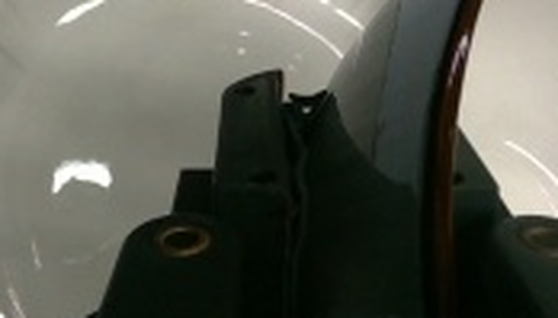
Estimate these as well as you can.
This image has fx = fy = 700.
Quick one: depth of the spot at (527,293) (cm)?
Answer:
6.6
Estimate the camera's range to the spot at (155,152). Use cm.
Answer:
18.4
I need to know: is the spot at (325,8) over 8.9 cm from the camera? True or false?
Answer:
true
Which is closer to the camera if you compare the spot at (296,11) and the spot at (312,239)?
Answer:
spot at (312,239)
